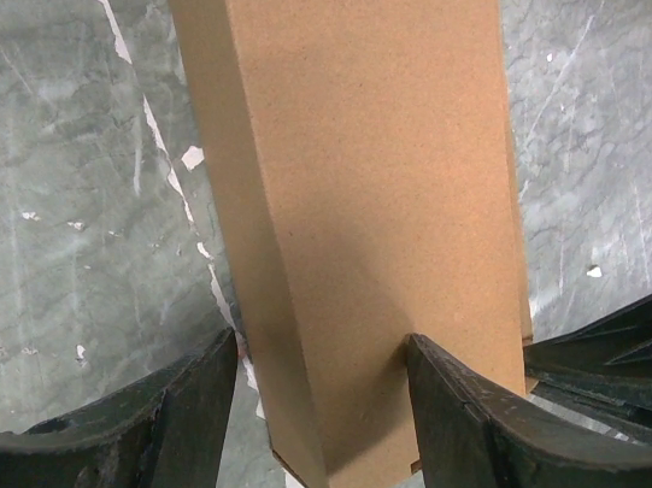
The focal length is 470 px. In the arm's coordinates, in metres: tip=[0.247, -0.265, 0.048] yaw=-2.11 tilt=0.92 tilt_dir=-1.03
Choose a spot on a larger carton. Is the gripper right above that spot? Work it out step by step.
Larger carton: pixel (352, 113)
Spot straight below the gripper: (329, 344)
Gap right in the picture ≈ -0.002 m
Gap up in the picture ≈ 0.068 m
Picture right, in the arm's axes = (cos(yaw), sin(yaw)) = (cos(-2.11), sin(-2.11)) = (-0.513, -0.858)
Picture up, in the arm's axes = (-sin(yaw), cos(yaw)) = (0.858, -0.513)
Move = gap right × picture right + gap up × picture up = -0.002 × (-0.513, -0.858) + 0.068 × (0.858, -0.513) = (0.059, -0.033) m
Target = tip + move = (0.247, -0.265) + (0.059, -0.033) = (0.306, -0.298) m
Distance to move = √(0.059² + (-0.033)²) = 0.068 m
Lined up (within 0.02 m)? 0.068 ≥ 0.02, so no
